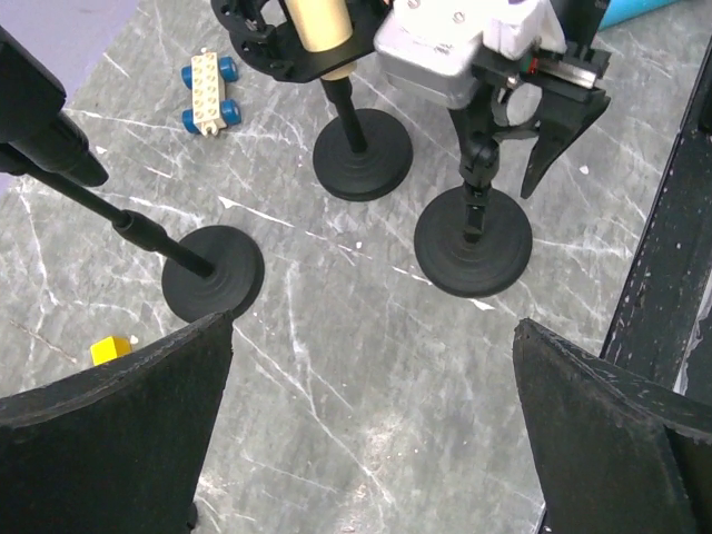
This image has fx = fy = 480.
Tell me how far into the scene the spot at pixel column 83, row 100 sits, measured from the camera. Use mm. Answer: Roughly 648 mm.
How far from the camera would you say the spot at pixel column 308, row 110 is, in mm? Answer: The depth is 570 mm.
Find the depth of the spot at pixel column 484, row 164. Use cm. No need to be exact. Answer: Maybe 32 cm.
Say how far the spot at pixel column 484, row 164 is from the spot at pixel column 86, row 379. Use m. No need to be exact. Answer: roughly 0.27 m
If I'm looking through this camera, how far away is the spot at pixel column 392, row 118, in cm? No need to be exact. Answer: About 53 cm.
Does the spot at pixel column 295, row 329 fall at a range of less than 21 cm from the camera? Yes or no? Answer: no
